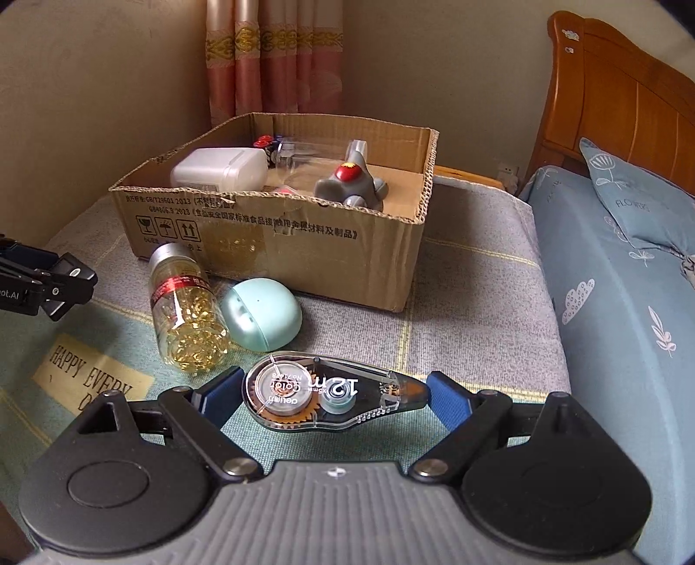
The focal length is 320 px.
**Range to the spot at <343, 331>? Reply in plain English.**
Looking through the camera, the spot at <343, 331> is about 22.3cm away.

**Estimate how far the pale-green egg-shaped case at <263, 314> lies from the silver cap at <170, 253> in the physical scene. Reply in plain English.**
The straight-line distance between the silver cap at <170, 253> and the pale-green egg-shaped case at <263, 314> is 8.7cm.

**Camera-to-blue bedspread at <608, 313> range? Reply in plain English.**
Relative to the camera, the blue bedspread at <608, 313> sits at a depth of 46.3cm.

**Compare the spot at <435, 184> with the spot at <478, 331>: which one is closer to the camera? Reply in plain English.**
Between the spot at <435, 184> and the spot at <478, 331>, the one that comes first in depth is the spot at <478, 331>.

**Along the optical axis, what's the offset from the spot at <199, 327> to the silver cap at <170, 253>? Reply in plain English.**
The depth of the silver cap at <170, 253> exceeds that of the spot at <199, 327> by 3.3cm.

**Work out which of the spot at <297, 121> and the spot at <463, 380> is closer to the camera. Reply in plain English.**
The spot at <297, 121> and the spot at <463, 380> differ in depth, and the closer of them is the spot at <463, 380>.

